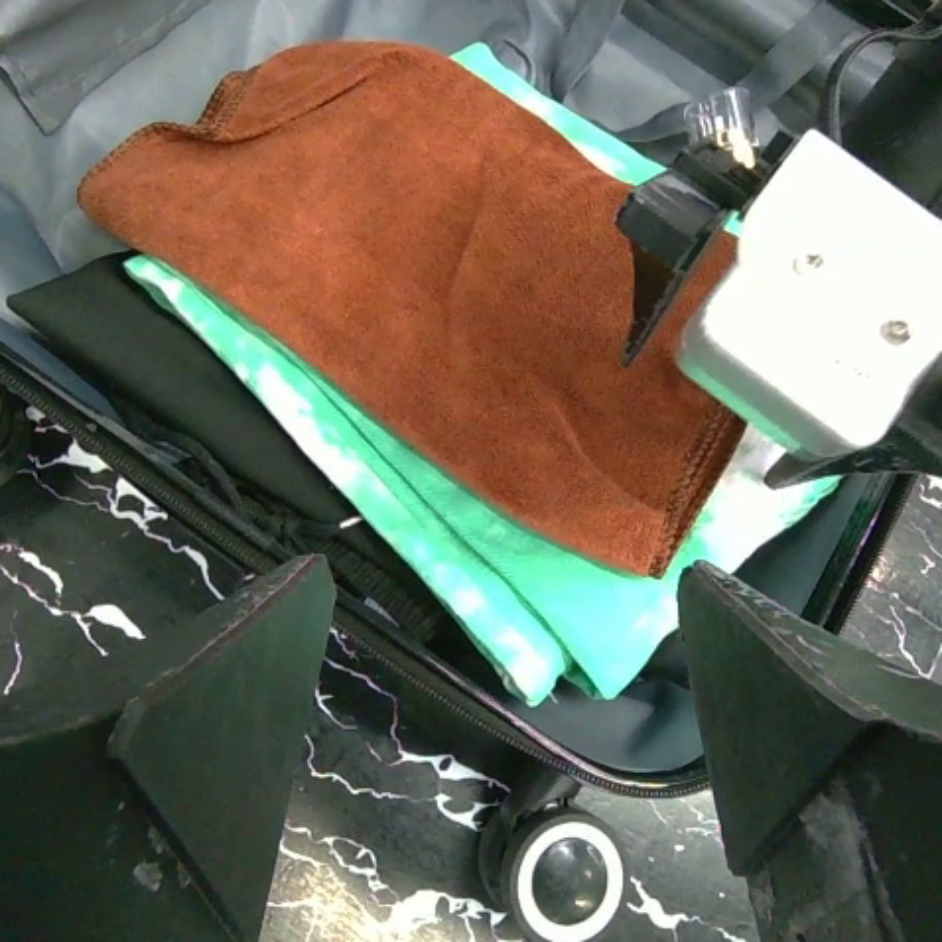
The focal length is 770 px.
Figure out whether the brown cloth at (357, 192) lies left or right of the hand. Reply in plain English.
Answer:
Relative to the gripper, the brown cloth at (357, 192) is on the left.
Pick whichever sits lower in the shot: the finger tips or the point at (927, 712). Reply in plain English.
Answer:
The point at (927, 712) is lower in the shot.
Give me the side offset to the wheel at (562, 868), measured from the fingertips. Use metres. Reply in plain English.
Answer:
The TCP must translate sideways to align with the wheel at (562, 868), by 0.023 m to the right.
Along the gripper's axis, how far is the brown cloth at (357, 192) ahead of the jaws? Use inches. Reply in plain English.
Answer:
The along-axis distance from the fingertips to the brown cloth at (357, 192) works out to 9.1 in.
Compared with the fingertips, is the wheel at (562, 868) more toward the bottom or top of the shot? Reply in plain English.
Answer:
The wheel at (562, 868) is nearer the bottom of the shot than the fingertips.
